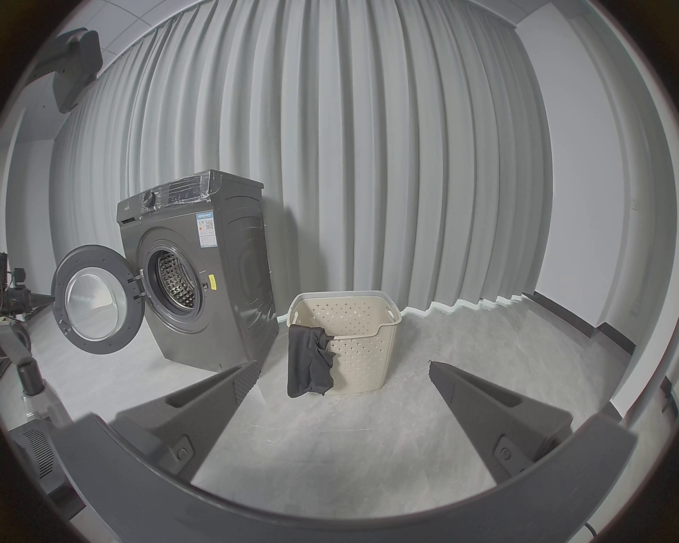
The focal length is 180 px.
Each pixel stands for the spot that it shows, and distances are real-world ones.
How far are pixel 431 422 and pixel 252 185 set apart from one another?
120.4 centimetres

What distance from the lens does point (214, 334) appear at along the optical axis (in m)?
0.63

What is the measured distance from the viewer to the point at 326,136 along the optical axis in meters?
0.90

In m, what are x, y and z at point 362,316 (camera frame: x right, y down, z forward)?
(0.097, 0.207, 0.818)

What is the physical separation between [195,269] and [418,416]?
0.98m

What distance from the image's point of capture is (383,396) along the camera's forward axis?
650 mm

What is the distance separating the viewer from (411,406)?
59.1cm

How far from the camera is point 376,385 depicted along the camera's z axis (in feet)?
2.17

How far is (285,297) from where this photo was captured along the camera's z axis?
3.975 ft

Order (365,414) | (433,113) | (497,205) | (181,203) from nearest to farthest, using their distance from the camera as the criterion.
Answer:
(181,203)
(365,414)
(433,113)
(497,205)

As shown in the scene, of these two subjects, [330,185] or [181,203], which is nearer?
[181,203]

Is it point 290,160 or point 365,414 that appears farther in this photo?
point 290,160

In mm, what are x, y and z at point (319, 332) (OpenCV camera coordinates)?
(-65, 190, 545)

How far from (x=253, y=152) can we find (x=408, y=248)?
3.612ft

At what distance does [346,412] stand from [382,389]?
7.25 inches

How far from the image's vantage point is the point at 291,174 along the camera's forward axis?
94.5 cm

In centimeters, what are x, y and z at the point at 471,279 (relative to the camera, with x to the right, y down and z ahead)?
(97.7, 6.7, 119.6)

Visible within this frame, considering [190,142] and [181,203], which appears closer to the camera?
[181,203]

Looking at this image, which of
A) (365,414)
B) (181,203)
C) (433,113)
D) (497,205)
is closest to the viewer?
(181,203)

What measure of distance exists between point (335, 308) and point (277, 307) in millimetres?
554

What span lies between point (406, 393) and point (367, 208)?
957mm

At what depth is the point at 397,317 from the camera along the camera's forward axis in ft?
2.00

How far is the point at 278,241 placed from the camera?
108.6 centimetres
